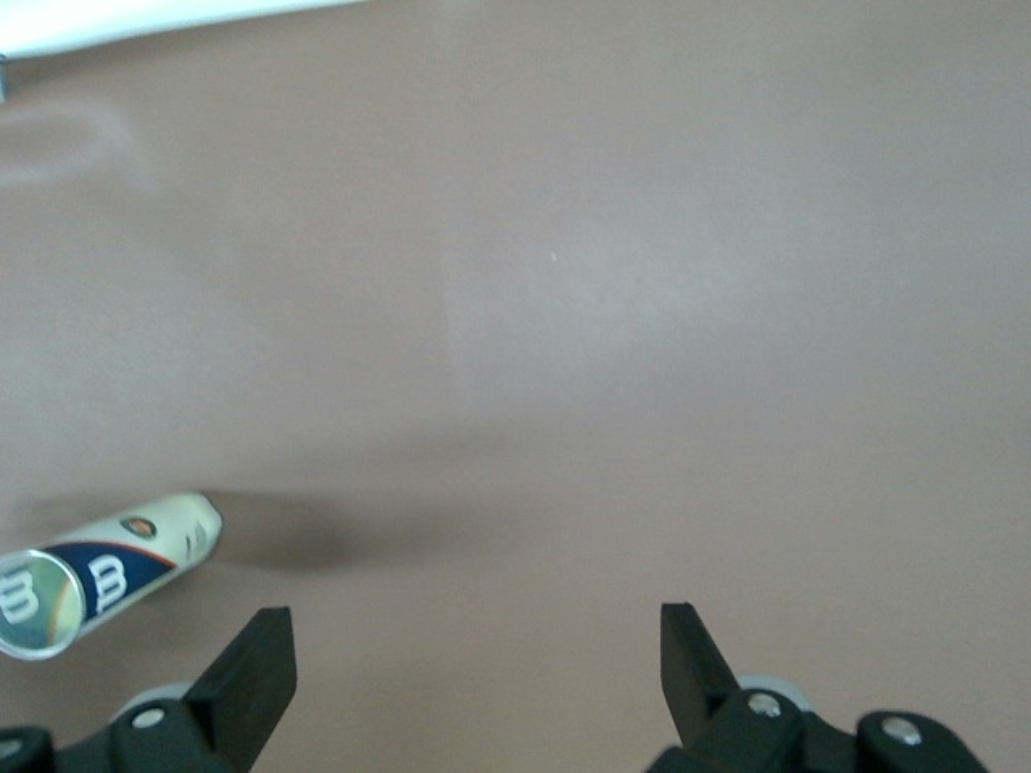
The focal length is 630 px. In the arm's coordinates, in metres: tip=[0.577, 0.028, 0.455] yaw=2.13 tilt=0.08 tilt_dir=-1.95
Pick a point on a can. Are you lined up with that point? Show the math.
Can: at (66, 586)
Spot straight below the gripper: (526, 425)
Gap right in the picture ≈ -0.326 m
Gap up in the picture ≈ -0.095 m
Picture right, in the arm's axes = (cos(yaw), sin(yaw)) = (cos(2.13), sin(2.13)) = (-0.531, 0.848)
Picture up, in the arm's axes = (-sin(yaw), cos(yaw)) = (-0.848, -0.531)
Move = gap right * picture right + gap up * picture up = -0.326 * (-0.531, 0.848) + (-0.095) * (-0.848, -0.531) = (0.254, -0.226) m
Goal = tip + move = (0.577, 0.028) + (0.254, -0.226) = (0.831, -0.198) m
Distance to move = sqrt(0.254^2 + (-0.226)^2) = 0.340 m
Lined up (within 0.02 m)? 0.340 >= 0.02, so no
